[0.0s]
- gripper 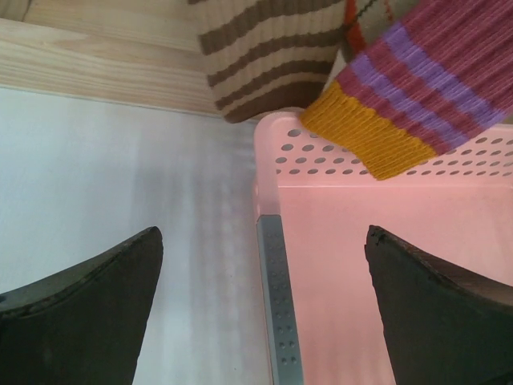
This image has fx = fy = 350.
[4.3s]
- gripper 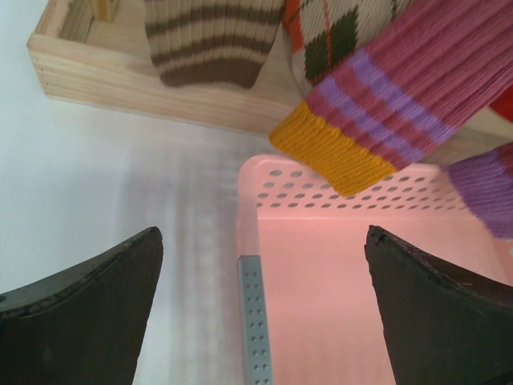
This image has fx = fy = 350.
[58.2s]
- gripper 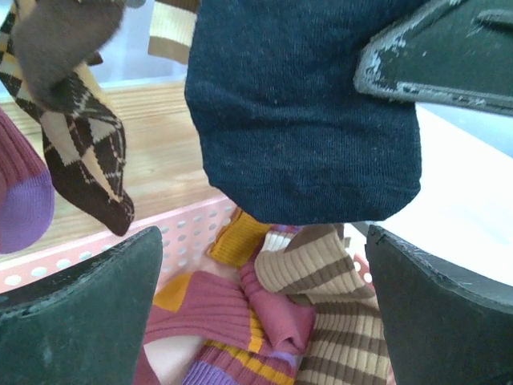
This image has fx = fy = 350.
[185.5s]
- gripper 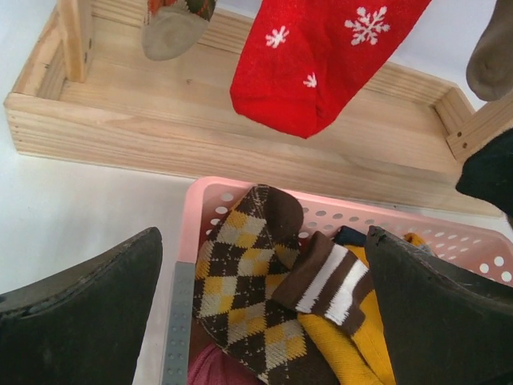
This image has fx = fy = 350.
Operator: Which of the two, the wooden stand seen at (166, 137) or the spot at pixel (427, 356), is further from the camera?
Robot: the wooden stand seen at (166, 137)
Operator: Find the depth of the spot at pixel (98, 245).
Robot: 10.5 inches
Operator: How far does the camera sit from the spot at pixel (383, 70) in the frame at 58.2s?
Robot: 4.1 inches
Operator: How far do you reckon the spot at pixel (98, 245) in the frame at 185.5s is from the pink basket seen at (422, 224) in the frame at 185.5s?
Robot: 10.3 inches
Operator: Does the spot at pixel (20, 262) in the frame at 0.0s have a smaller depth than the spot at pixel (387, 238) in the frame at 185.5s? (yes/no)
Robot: no
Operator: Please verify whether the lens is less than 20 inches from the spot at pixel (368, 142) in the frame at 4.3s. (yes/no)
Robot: yes
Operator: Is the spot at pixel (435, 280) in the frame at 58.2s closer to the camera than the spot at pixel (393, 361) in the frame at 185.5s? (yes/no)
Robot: yes
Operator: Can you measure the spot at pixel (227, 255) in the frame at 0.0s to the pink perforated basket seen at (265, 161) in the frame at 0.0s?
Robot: 3.4 inches
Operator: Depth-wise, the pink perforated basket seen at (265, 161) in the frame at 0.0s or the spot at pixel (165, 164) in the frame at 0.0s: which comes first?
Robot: the pink perforated basket seen at (265, 161) in the frame at 0.0s
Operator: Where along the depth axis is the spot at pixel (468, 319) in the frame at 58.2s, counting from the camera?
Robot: 2.8 inches
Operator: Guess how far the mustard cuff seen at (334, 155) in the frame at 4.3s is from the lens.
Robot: 8.2 inches
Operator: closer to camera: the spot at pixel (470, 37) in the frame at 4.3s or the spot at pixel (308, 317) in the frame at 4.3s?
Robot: the spot at pixel (470, 37) in the frame at 4.3s
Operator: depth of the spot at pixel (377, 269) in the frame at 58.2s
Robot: 5.2 inches
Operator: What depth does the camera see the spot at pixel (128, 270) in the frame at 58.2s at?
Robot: 4.4 inches
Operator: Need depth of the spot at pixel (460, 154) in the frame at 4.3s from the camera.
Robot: 12.5 inches
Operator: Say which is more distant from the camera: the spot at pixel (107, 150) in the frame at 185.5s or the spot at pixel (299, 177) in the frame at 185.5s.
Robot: the spot at pixel (299, 177) in the frame at 185.5s
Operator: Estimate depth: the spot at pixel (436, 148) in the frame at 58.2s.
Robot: 24.0 inches
